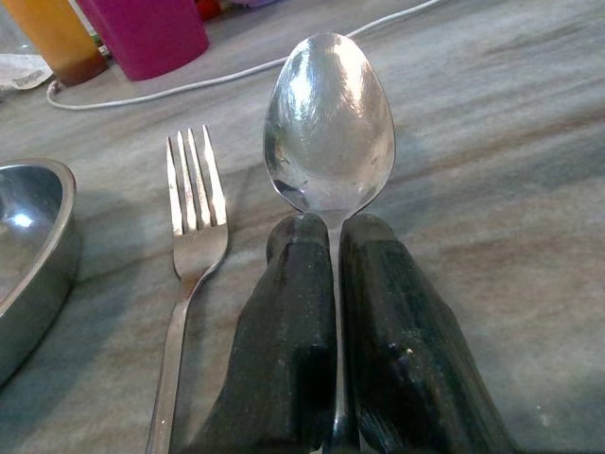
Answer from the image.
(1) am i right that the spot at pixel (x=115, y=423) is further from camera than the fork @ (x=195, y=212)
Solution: no
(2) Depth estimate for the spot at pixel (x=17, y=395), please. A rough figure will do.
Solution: 0.11 m
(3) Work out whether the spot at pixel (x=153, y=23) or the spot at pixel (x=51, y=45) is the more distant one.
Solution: the spot at pixel (x=51, y=45)
